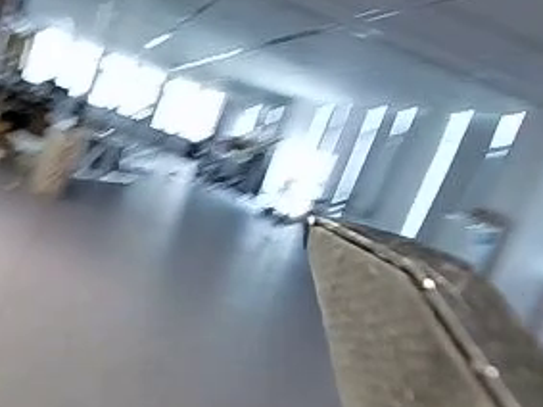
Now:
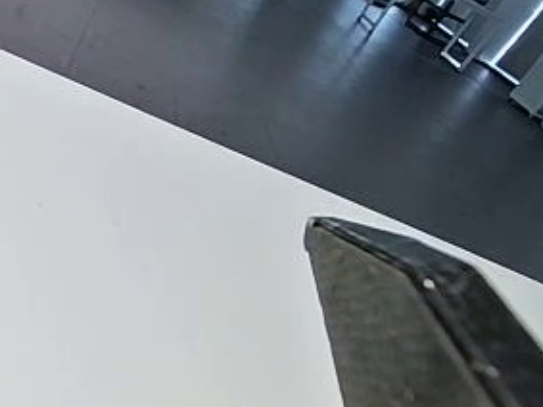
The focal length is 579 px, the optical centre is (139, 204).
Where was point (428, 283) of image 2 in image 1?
on the gripper
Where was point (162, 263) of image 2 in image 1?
out of view
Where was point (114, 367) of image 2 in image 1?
out of view
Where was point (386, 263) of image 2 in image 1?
on the gripper
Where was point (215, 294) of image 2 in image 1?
out of view
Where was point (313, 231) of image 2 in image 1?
on the gripper
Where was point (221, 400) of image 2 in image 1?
out of view
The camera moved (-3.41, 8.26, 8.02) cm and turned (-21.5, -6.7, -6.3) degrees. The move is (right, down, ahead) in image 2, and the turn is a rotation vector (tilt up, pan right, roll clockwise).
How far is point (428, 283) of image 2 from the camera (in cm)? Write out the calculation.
In image 1: it moves with the camera, so can't triangulate
Estimated depth ≈ 6.7 cm
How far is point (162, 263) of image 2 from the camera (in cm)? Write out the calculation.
In image 1: out of view, so can't triangulate
Estimated depth ≈ 30.1 cm
